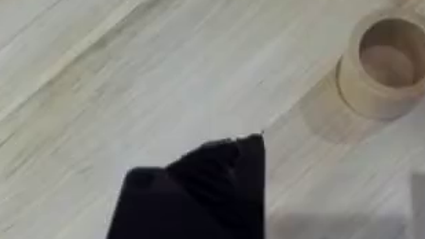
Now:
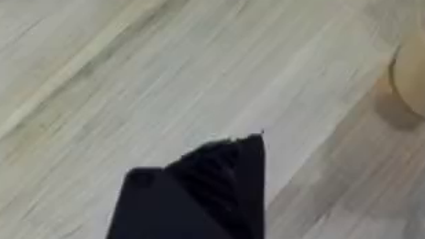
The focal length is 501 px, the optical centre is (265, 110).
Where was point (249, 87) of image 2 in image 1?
[226, 70]
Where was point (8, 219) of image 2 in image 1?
[41, 154]
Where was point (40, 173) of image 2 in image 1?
[64, 122]
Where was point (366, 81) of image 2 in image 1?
[318, 75]
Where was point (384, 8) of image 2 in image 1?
[344, 13]
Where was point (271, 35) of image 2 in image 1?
[249, 27]
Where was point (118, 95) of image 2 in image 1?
[125, 66]
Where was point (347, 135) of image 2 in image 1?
[295, 117]
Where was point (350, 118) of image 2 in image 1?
[299, 104]
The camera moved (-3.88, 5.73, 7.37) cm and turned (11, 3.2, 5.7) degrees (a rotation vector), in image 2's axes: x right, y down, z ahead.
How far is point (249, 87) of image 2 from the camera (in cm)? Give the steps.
In image 1: (226, 70)
Lens distortion: small
Without the rotation = (226, 70) rotated by (-11, -3.2, -5.7) degrees = (198, 172)
Disparity in y = 172 − 87 = 85 px
Pixels from centre = 172 − 110 = 62 px
Depth = (focal length × move down − pixels from centre × move ahead) / disparity = (501 × 5.73 − 62 × 7.37) / 85 = (2870.73 − 456.94) / 85 = 2413.79 / 85 = 28.4 cm
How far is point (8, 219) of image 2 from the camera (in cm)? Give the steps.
In image 1: (41, 154)
Lens distortion: small
Without the rotation = (41, 154) rotated by (-11, -3.2, -5.7) degrees = (7, 282)
Disparity in y = 282 − 219 = 63 px
Pixels from centre = 282 − 110 = 172 px
Depth = (focal length × move down − pixels from centre × move ahead) / disparity = (501 × 5.73 − 172 × 7.37) / 63 = (2870.73 − 1267.64) / 63 = 1603.09 / 63 = 25.4 cm
